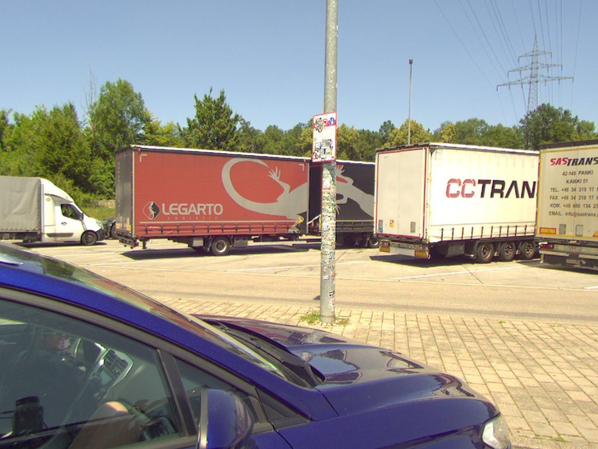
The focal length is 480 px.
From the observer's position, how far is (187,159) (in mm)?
18044

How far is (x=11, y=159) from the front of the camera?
119ft

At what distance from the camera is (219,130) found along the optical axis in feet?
142

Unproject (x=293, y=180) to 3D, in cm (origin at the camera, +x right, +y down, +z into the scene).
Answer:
(-28, -183, 2078)

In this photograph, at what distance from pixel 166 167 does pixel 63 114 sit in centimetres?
3021

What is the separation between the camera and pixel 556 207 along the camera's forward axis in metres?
16.4

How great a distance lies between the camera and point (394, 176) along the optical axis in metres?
17.2

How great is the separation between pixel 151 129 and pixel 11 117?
1358 cm

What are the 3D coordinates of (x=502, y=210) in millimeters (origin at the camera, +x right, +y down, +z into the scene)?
(7530, -486, 18499)

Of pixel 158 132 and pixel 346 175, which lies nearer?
pixel 346 175

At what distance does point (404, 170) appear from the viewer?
1683 centimetres

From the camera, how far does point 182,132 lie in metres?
45.3

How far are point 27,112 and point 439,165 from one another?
4003 centimetres

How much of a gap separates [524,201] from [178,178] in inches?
526

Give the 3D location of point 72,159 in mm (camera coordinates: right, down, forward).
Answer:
(-17372, -4758, 35689)

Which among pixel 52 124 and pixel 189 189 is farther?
pixel 52 124

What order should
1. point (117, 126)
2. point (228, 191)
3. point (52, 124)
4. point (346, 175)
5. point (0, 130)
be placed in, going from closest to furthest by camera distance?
point (228, 191)
point (346, 175)
point (52, 124)
point (117, 126)
point (0, 130)

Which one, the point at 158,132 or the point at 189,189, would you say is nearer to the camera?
the point at 189,189

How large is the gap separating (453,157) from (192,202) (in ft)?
31.2

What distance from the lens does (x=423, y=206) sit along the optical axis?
16.2 metres

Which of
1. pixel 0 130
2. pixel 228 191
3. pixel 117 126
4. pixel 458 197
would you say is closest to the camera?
pixel 458 197

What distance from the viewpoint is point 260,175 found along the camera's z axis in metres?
19.9

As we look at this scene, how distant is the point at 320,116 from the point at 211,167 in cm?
1262
